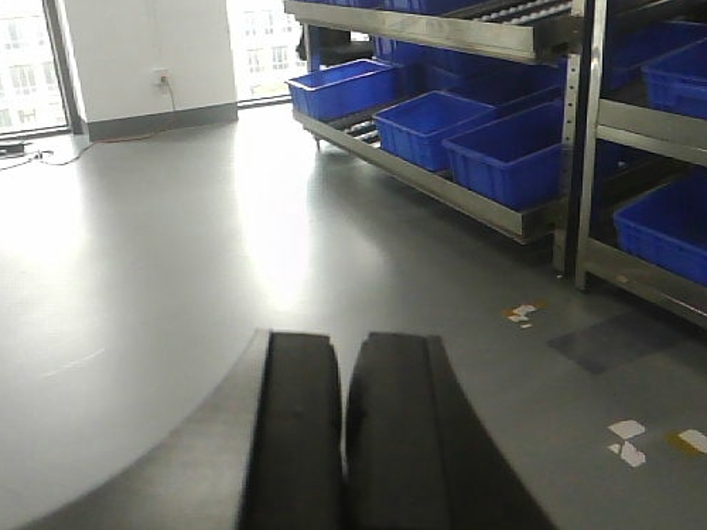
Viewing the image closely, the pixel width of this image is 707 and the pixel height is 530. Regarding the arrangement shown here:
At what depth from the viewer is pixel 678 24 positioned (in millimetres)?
2048

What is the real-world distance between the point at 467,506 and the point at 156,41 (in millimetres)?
4080

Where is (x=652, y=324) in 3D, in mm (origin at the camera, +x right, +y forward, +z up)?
(765, 1846, -150)

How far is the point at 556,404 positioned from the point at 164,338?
100.6 cm

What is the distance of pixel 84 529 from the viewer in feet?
0.220

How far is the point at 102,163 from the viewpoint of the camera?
11.203 ft

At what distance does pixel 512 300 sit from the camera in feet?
6.527

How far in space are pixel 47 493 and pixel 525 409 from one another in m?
0.995

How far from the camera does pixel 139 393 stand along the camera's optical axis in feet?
5.447

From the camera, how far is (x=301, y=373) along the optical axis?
10.6 centimetres

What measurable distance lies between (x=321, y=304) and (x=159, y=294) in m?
0.511

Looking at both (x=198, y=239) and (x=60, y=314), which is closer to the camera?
(x=60, y=314)

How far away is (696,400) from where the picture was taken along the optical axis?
156.3 cm

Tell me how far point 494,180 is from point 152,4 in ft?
8.328

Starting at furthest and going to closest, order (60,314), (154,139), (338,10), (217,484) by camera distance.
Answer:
(154,139) > (338,10) > (60,314) > (217,484)

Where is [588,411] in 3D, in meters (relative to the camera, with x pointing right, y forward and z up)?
(0.501, 1.541, -0.313)

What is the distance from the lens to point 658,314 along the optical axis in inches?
74.38

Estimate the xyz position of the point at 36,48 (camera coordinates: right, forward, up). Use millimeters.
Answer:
(-1761, 3776, 1201)

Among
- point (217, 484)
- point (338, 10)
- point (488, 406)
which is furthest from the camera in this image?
point (338, 10)

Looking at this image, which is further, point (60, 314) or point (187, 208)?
point (187, 208)

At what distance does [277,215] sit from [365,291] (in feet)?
2.371

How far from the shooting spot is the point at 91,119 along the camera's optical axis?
148.07 inches

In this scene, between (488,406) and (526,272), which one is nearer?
(488,406)
